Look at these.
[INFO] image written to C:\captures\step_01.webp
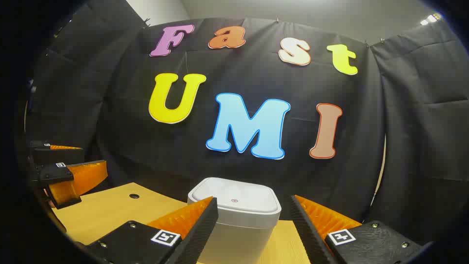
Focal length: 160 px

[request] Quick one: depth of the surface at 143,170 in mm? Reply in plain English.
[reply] Around 752 millimetres.
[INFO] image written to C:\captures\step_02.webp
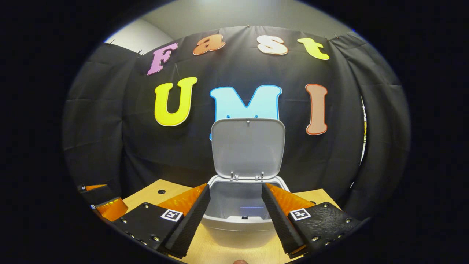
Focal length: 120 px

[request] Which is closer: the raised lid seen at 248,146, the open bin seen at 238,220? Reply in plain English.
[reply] That would be the open bin.
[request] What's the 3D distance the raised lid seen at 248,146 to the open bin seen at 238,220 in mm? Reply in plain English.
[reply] Best guess: 203 millimetres.
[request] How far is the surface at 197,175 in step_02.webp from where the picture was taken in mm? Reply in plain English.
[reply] Approximately 613 millimetres.
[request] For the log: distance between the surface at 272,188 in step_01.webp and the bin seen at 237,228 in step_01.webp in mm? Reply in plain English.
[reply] About 446 millimetres.
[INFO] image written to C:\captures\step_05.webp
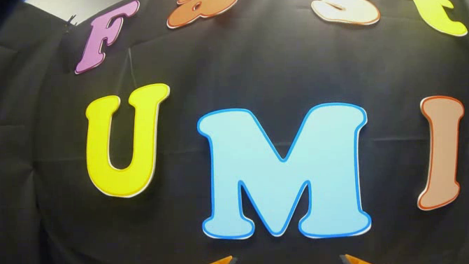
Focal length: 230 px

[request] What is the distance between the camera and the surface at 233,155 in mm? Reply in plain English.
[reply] About 419 millimetres.
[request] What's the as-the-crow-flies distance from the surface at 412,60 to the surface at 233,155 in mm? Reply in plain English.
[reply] Best guess: 458 millimetres.
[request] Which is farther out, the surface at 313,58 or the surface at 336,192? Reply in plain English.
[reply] Looks like the surface at 313,58.
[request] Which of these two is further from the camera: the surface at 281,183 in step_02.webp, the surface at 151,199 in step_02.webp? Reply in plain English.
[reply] The surface at 151,199 in step_02.webp is more distant.
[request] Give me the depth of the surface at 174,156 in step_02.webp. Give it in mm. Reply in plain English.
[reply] 610 millimetres, roughly.
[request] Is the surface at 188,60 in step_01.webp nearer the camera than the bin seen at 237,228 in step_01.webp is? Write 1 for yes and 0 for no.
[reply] 0
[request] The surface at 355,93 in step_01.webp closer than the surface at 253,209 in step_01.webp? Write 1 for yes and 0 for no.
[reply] 0
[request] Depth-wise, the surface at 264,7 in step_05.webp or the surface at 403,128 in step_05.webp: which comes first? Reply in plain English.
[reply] The surface at 403,128 in step_05.webp, it seems.
